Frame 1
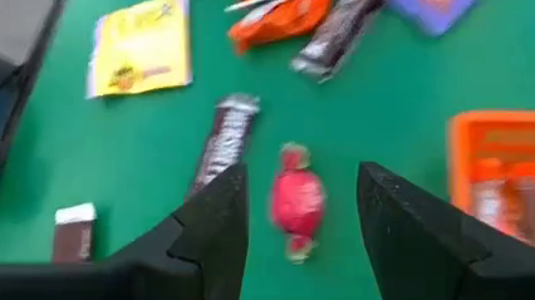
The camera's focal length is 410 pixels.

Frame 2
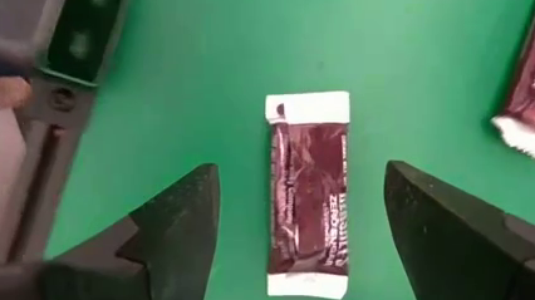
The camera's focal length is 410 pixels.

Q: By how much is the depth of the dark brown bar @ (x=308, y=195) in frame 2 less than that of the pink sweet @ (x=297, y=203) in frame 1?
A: 8 centimetres.
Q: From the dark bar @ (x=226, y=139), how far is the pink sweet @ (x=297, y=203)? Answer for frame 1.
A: 7 centimetres.
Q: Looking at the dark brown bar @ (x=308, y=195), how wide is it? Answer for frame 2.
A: 3 centimetres.
